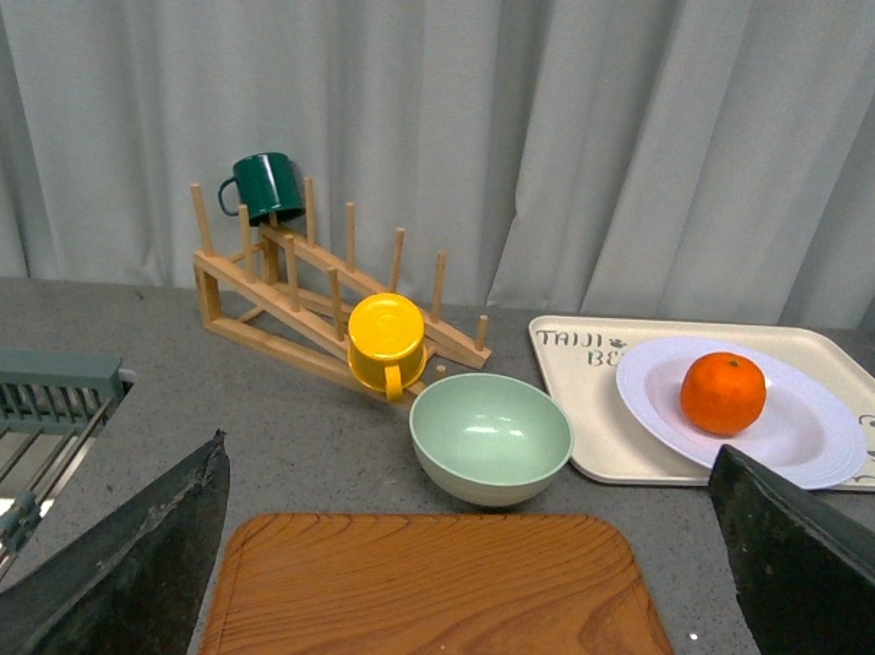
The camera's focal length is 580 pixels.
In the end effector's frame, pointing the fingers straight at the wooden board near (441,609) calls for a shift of 10 mm right and 276 mm down.
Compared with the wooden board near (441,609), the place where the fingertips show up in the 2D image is higher.
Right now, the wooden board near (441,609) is 325 mm from the gripper tips.
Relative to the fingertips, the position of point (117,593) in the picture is lower.
